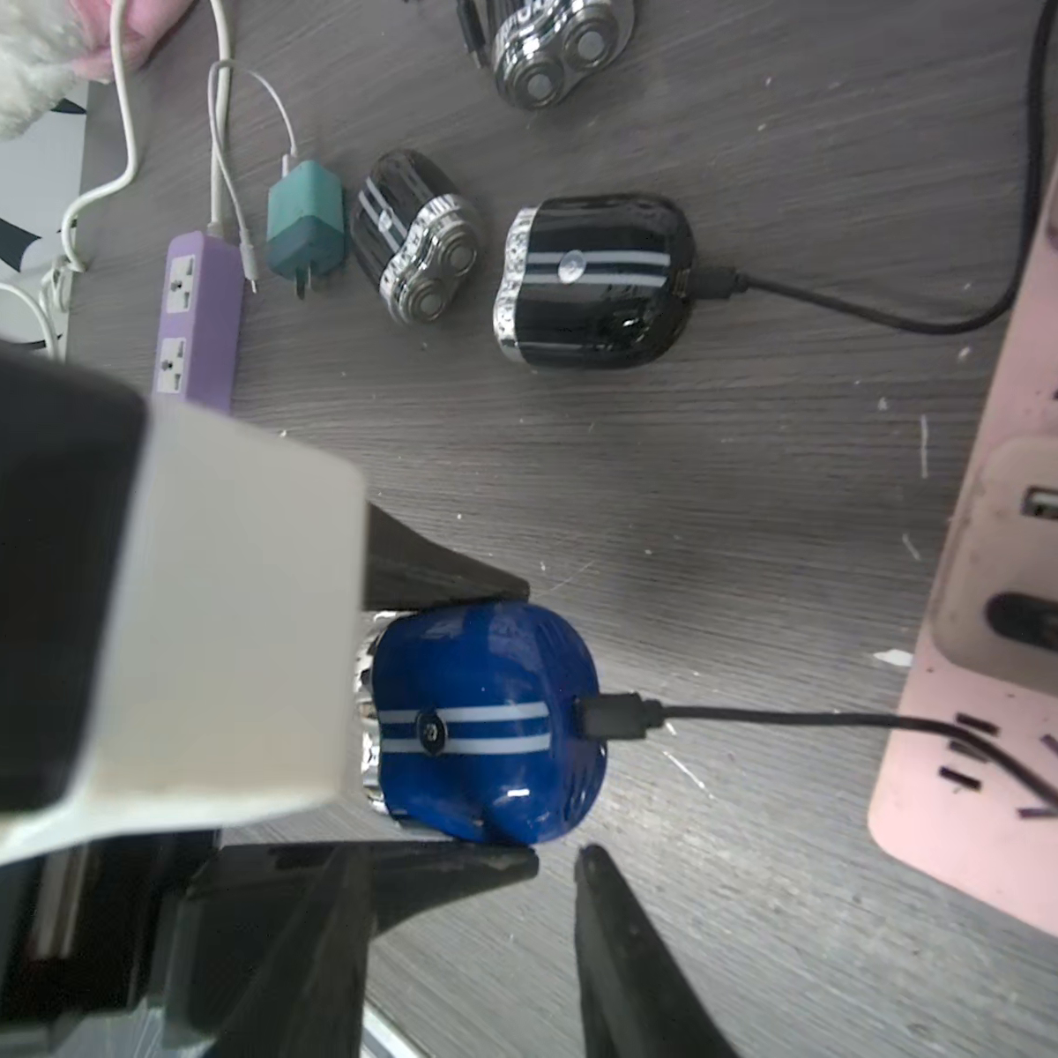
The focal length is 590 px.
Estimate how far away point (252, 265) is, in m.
0.395
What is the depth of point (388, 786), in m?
0.152
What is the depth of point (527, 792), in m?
0.130
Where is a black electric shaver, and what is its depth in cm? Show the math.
Location: (590, 306)
Opposite edges: (502, 276), (685, 284)
Size in the image = √((685 − 502)² + (284 − 276)²) = 183 px
Actual size ≈ 6.7 cm
Depth = focal length × actual size / size in the image = 590 × 6.7 / 183 = 21.6 cm
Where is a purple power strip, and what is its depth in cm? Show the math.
Location: (202, 266)
Opposite edges: (159, 316), (239, 326)
Size in the image = √((239 − 159)² + (326 − 316)²) = 81 px
Actual size ≈ 5.7 cm
Depth = focal length × actual size / size in the image = 590 × 5.7 / 81 = 41.5 cm
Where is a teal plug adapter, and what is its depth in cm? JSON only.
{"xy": [308, 196], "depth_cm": 31.7}
